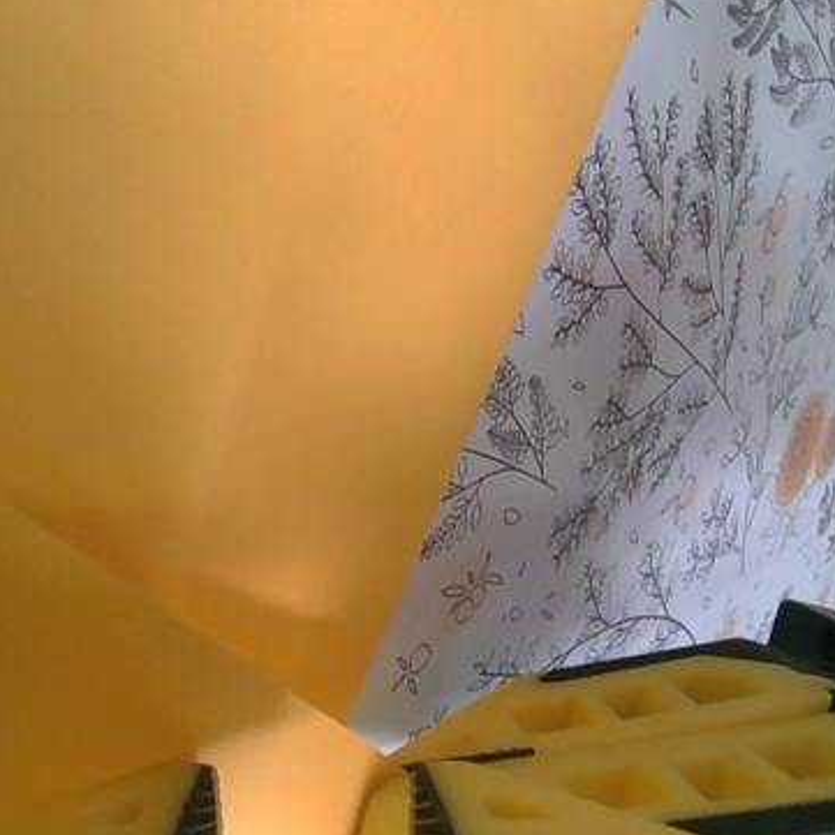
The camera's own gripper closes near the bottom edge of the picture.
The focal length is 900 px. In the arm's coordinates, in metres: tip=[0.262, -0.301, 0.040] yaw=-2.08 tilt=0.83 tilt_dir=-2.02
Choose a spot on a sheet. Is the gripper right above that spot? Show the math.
Sheet: at (200, 262)
Spot straight below the gripper: (233, 746)
Offset right in the picture ~ 0.009 m (as if seen from straight overhead; perspective puts the point's pixel left of the landing spot)
Offset up in the picture ~ 0.051 m
Picture right, in the arm's axes = (cos(yaw), sin(yaw)) = (cos(-2.08), sin(-2.08)) = (-0.487, -0.873)
Picture up, in the arm's axes = (-sin(yaw), cos(yaw)) = (0.873, -0.487)
Move = offset right * picture right + offset up * picture up = 0.009 * (-0.487, -0.873) + 0.051 * (0.873, -0.487) = (0.040, -0.033) m
Target = tip + move = (0.262, -0.301) + (0.040, -0.033) = (0.302, -0.334) m
Length of the move = sqrt(0.040**2 + (-0.033)**2) = 0.052 m
Lined up (within 0.02 m)? 0.052 >= 0.02, so no
